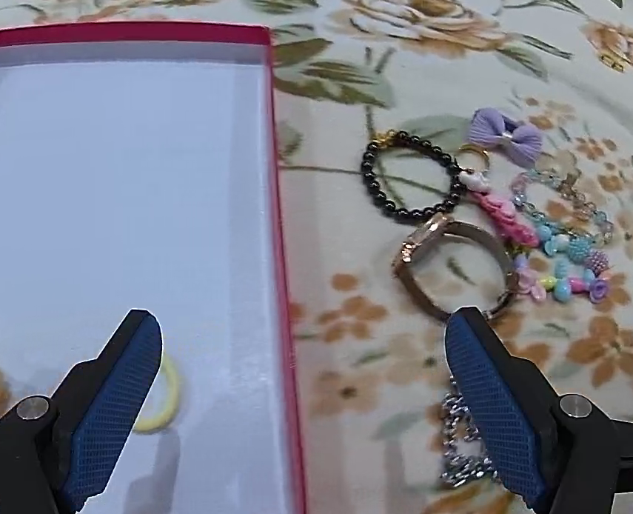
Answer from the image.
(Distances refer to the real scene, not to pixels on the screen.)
**Question:** I want to know how far the spot at pixel 213,215 is from the spot at pixel 359,286.
**Answer:** As the crow flies, the spot at pixel 213,215 to the spot at pixel 359,286 is 0.079 m.

**Question:** I want to know how far the spot at pixel 494,386 is from the spot at pixel 508,119.
**Answer:** As the crow flies, the spot at pixel 494,386 to the spot at pixel 508,119 is 0.244 m.

**Question:** I want to know how far the spot at pixel 246,301 is from the spot at pixel 41,355.
**Answer:** As the crow flies, the spot at pixel 246,301 to the spot at pixel 41,355 is 0.095 m.

